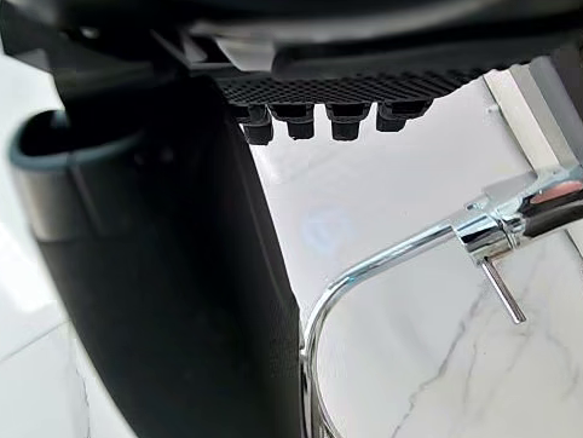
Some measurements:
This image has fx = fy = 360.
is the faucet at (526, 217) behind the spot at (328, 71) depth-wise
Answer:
yes
